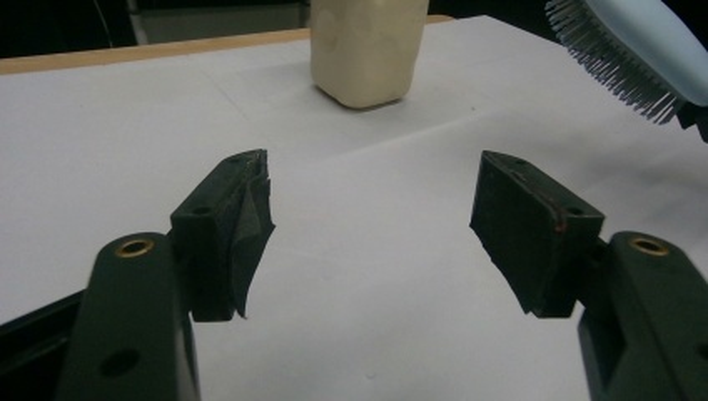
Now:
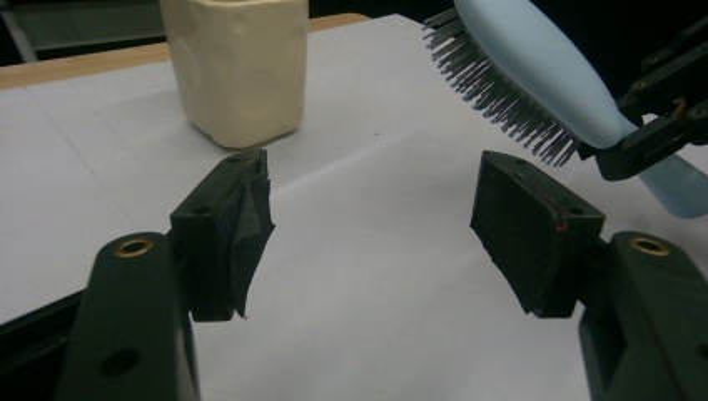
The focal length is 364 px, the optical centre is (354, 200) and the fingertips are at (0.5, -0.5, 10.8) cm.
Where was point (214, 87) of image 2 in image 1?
[348, 50]
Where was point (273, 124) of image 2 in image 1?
[387, 89]
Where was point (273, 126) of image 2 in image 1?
[387, 90]
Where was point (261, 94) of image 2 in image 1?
[384, 59]
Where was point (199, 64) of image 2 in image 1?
[339, 29]
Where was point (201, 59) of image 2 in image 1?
[342, 24]
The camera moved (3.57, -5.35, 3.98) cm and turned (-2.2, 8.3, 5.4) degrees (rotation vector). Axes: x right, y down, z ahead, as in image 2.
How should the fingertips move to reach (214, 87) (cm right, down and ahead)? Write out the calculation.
Same point in image 1: (348, 50)
Lens distortion: small
Corrected for the turn = (348, 50) rotated by (2.2, -8.3, -5.4) degrees = (279, 35)
Parallax in x = 279 − 214 = 65 px
Pixels from centre = 279 − 354 = -75 px
Depth = (focal length × move right − pixels from centre × move ahead) ÷ parallax = (364 × 3.57 − (-75) × 3.98) ÷ 65 = (1299.48 − (-298.5)) ÷ 65 = 1597.98 ÷ 65 = 24.6 cm
Right of the camera = (x − centre x) × depth ÷ focal length = (214 − 354) × 24.6 ÷ 364 = -9.5 cm
Down from the camera = (y − centre y) × depth ÷ focal length = (87 − 200) × 24.6 ÷ 364 = -7.6 cm
From the fingertips = (right, down, depth) − fingertips = (-9.5, -7.6, 24.6) − (0.5, -0.5, 10.8) = (-10.0, -7.1, 13.8) cm
Would the fingertips close on that exact spot? no
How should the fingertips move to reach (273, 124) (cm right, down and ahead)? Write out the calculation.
Same point in image 1: (387, 89)
Lens distortion: small
Corrected for the turn = (387, 89) rotated by (2.2, -8.3, -5.4) degrees = (323, 73)
Parallax in y = 73 − 124 = -51 px
Pixels from centre = 73 − 200 = -127 px
Depth = (focal length × move down − pixels from centre × move ahead) ÷ parallax = (364 × (-5.35) − (-127) × 3.98) ÷ (-51) = (-1947.4 − (-505.46)) ÷ (-51) = -1441.94 ÷ (-51) = 28.3 cm
Right of the camera = (x − centre x) × depth ÷ focal length = (273 − 354) × 28.3 ÷ 364 = -6.3 cm
Down from the camera = (y − centre y) × depth ÷ focal length = (124 − 200) × 28.3 ÷ 364 = -5.9 cm
From the fingertips = (right, down, depth) − fingertips = (-6.3, -5.9, 28.3) − (0.5, -0.5, 10.8) = (-6.8, -5.4, 17.5) cm
Would the fingertips close on that exact spot? no
